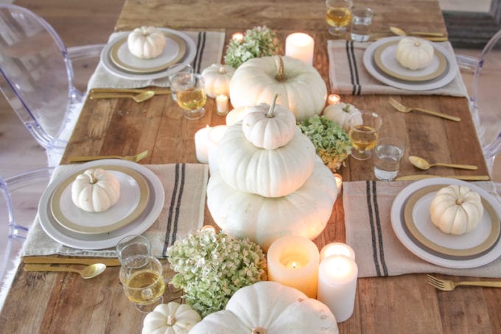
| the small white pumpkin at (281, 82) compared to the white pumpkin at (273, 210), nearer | The white pumpkin |
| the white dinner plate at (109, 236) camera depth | 1.82m |
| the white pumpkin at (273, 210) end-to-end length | 0.26m |
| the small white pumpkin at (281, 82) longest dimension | 0.24m |
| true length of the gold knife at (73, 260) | 0.21m |
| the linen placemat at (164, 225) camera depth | 1.86m |
